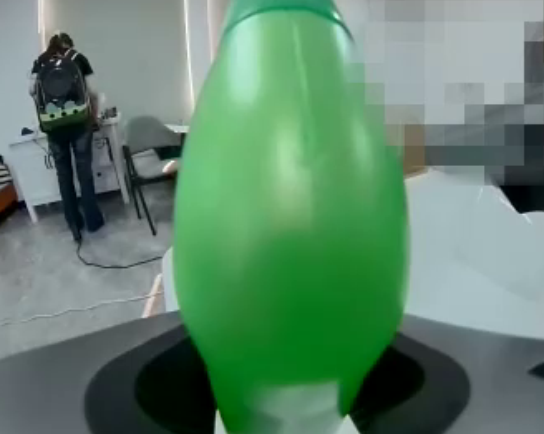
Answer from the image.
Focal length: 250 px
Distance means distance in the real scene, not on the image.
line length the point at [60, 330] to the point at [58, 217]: 140 centimeters
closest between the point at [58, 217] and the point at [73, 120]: the point at [73, 120]
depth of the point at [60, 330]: 95 centimeters
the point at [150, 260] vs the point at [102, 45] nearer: the point at [150, 260]
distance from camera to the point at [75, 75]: 122 centimeters
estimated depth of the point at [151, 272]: 136 centimeters
